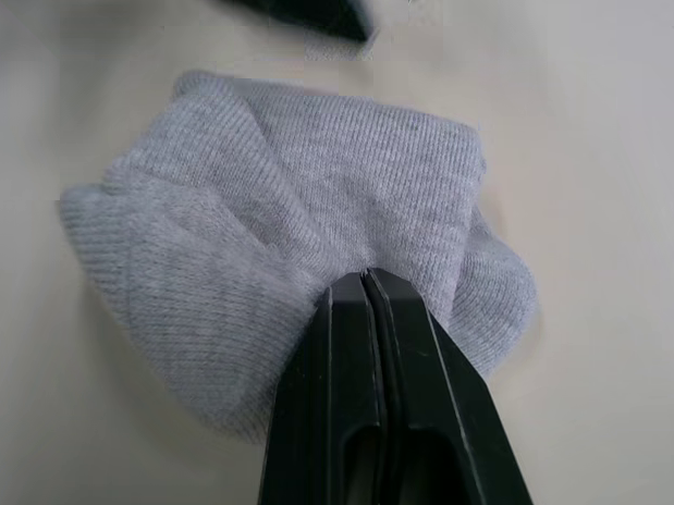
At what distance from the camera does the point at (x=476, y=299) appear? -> 99mm
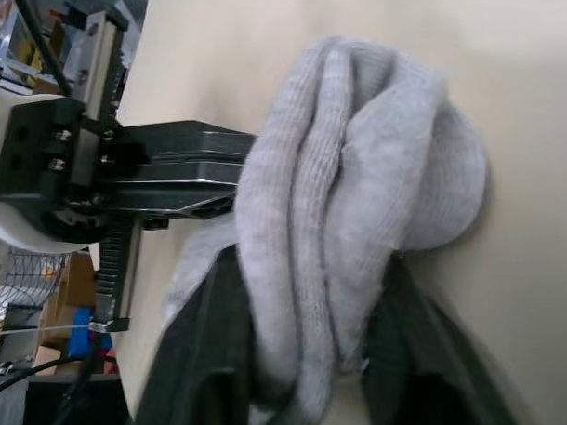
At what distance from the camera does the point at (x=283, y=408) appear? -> 66mm
